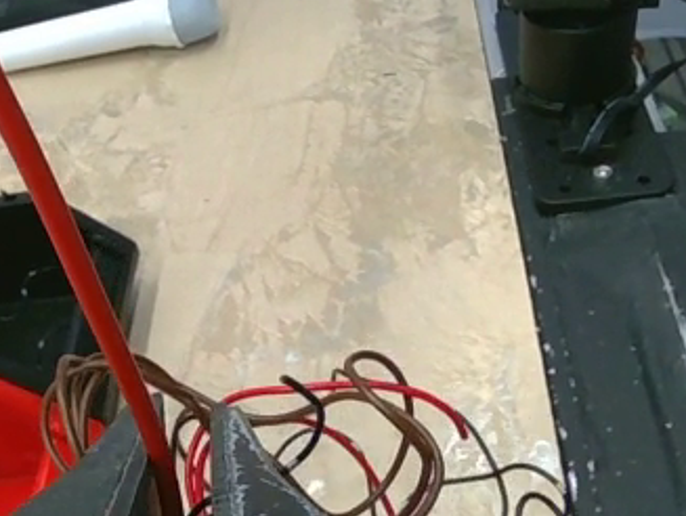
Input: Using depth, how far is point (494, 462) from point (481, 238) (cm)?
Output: 13.8 centimetres.
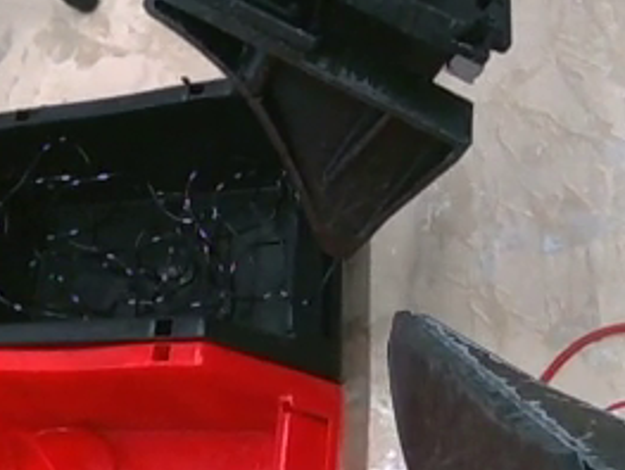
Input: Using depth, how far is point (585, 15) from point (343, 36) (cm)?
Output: 23.5 centimetres.
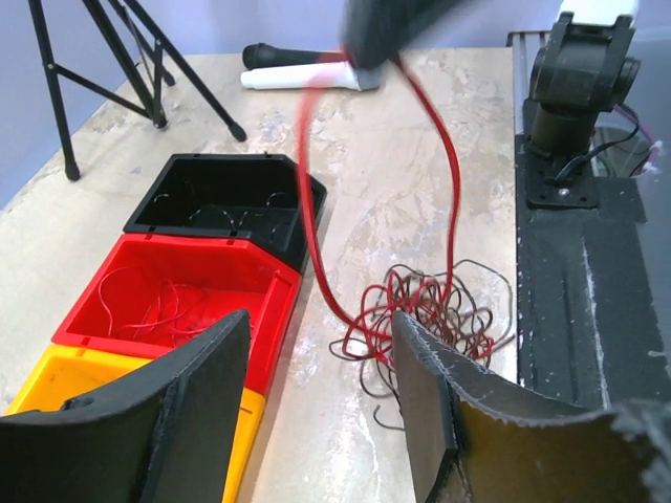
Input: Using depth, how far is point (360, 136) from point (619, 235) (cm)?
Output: 33.5 centimetres.
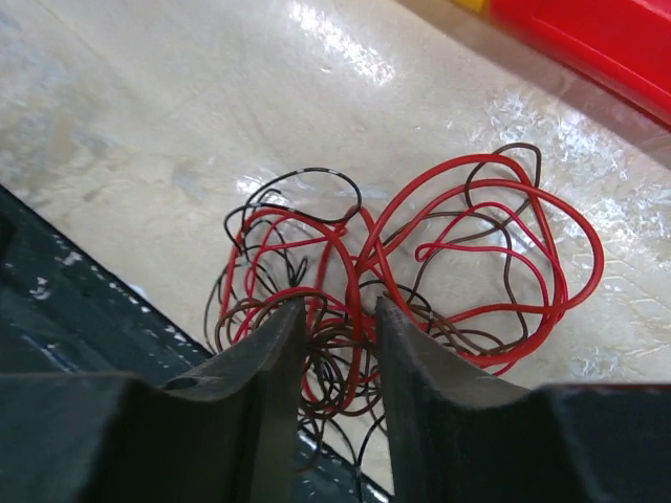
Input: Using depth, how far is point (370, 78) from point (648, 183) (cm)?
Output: 12.7 centimetres.
